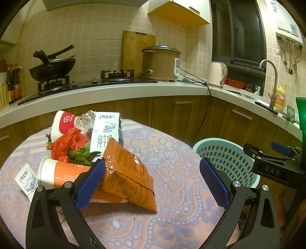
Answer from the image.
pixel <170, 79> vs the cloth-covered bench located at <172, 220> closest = The cloth-covered bench located at <172, 220>.
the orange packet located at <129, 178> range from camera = 5.3 inches.
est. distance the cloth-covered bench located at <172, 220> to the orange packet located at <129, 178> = 3.6 inches.
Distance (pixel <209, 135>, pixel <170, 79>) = 19.2 inches.
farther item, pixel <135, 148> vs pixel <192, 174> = Pixel <135, 148>.
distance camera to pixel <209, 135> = 31.3 inches.
